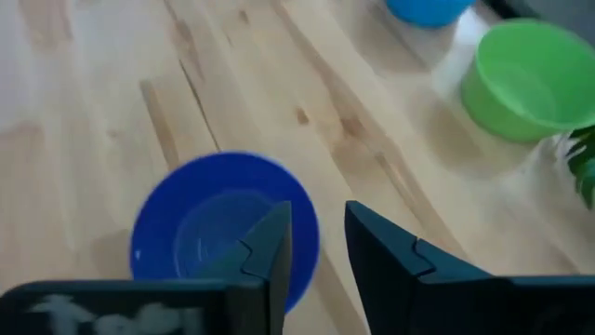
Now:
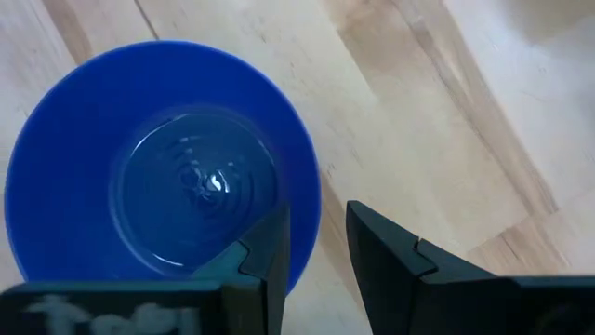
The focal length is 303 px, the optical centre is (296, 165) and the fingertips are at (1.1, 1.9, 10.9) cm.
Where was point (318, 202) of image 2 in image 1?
[317, 250]
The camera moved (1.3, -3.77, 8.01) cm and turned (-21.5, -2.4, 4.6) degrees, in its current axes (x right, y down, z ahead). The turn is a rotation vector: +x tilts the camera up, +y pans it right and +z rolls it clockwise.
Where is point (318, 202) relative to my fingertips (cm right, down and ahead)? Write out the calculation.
In image 1: (317, 250)
Lens distortion: small
Corrected for the turn = (317, 250) rotated by (21.5, 2.4, -4.6) degrees = (331, 132)
Parallax in y = 132 - 202 = -70 px
Pixels from centre = 132 - 165 = -33 px
Depth = (focal length * move down - pixels from centre * move ahead) / parallax = (303 * (-3.77) - (-33) * 8.01) / (-70) = (-1142.31 - (-264.33)) / (-70) = -877.98 / (-70) = 12.5 cm
Right of the camera = (x - centre x) * depth / focal length = (318 - 296) * 12.5 / 303 = 0.9 cm
Down from the camera = (y - centre y) * depth / focal length = (202 - 165) * 12.5 / 303 = 1.5 cm
Offset = (right, down, depth) - fingertips = (0.9, 1.5, 12.5) - (1.1, 1.9, 10.9) = (-0.2, -0.4, 1.6) cm
Is that point where the fingertips would close? no
